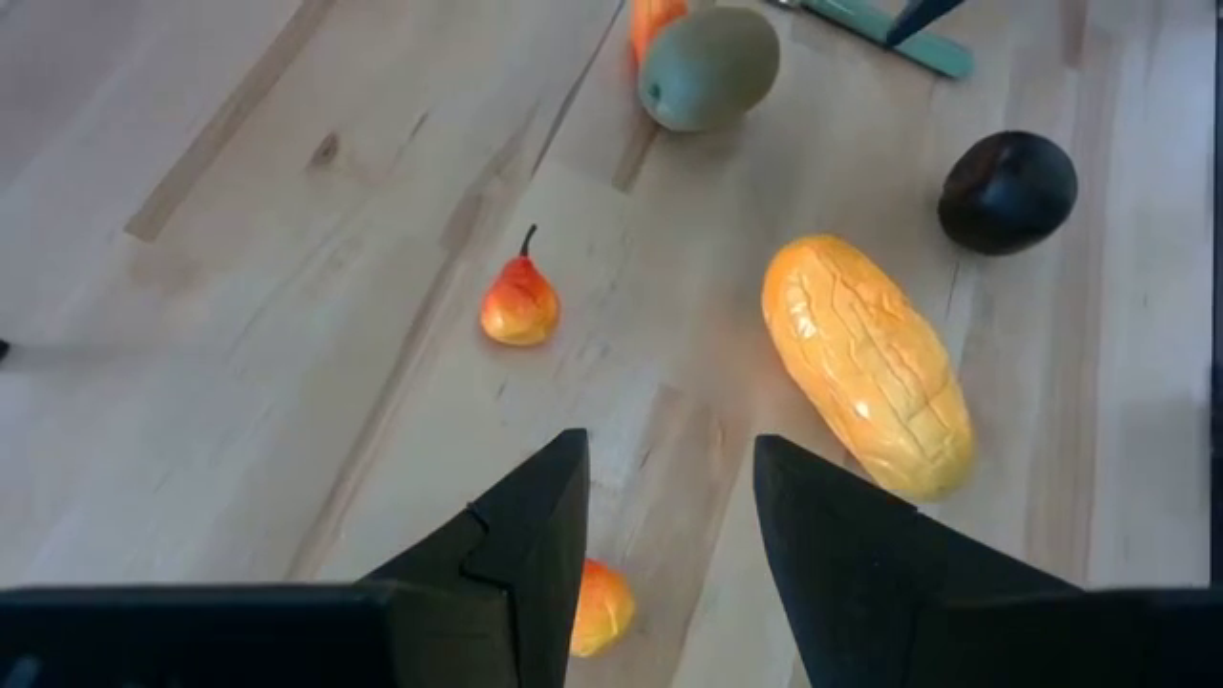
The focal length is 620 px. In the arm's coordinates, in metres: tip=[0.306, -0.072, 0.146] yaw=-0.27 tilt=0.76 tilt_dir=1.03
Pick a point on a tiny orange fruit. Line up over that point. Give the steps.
Tiny orange fruit: at (597, 602)
Going straight down, the gripper lands at: (551, 532)
Gap right in the image: about 0.013 m
Gap up in the image: about -0.025 m
Image right, in the arm's axes = (cos(yaw), sin(yaw)) = (cos(-0.27), sin(-0.27)) = (0.964, -0.267)
Image up, in the arm's axes = (-sin(yaw), cos(yaw)) = (0.267, 0.964)
Move = gap right * image right + gap up * image up = 0.013 * (0.964, -0.267) + (-0.025) * (0.267, 0.964) = (0.006, -0.028) m
Goal = tip + move = (0.306, -0.072) + (0.006, -0.028) = (0.312, -0.100) m
Length of the move = sqrt(0.006^2 + (-0.028)^2) = 0.029 m
Already lined up (within 0.02 m)? 0.029 >= 0.02, so no
